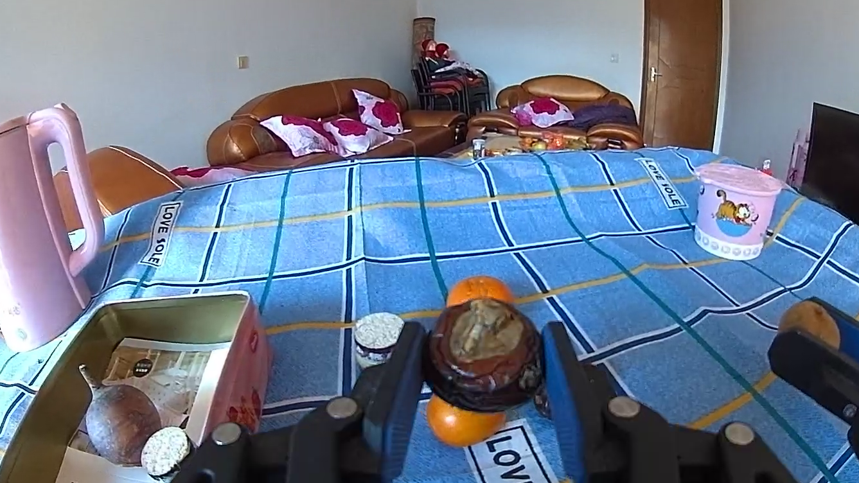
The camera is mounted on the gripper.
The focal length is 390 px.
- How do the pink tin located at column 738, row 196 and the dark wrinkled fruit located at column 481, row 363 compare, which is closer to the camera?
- The nearer one is the dark wrinkled fruit.
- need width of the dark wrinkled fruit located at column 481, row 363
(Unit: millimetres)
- roughly 33 mm
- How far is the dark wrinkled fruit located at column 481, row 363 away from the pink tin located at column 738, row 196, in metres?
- Straight line: 0.350 m.
